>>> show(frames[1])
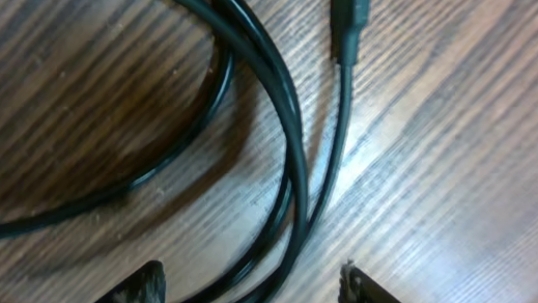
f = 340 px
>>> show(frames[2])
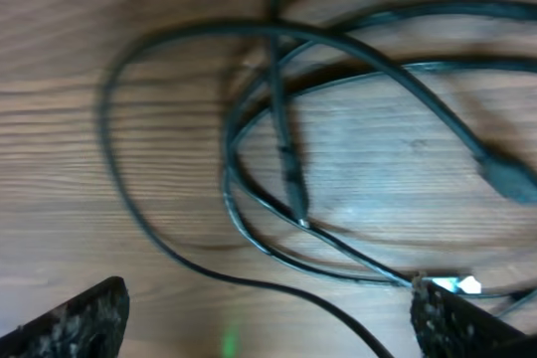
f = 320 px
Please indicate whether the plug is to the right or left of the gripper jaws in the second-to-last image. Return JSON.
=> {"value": "right"}
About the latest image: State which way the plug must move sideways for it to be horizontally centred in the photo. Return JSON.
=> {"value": "left"}
